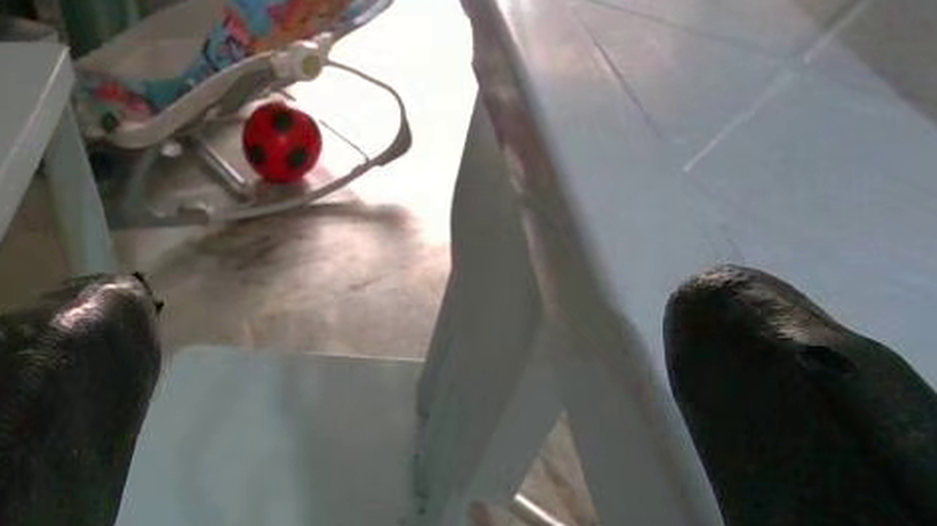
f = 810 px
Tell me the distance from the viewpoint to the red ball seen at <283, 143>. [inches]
57.3in
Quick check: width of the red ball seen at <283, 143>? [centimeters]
14.8cm
